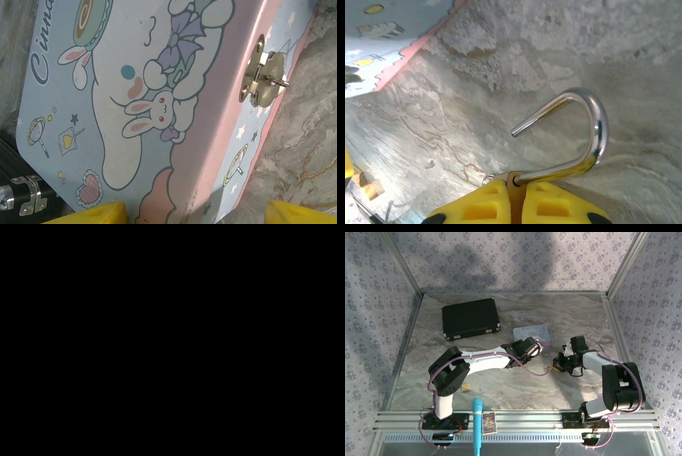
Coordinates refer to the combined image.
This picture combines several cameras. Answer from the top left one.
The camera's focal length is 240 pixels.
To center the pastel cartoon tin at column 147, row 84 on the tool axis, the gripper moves 2 centimetres left and 5 centimetres up.
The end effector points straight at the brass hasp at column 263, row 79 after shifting 3 centimetres right and 5 centimetres up.
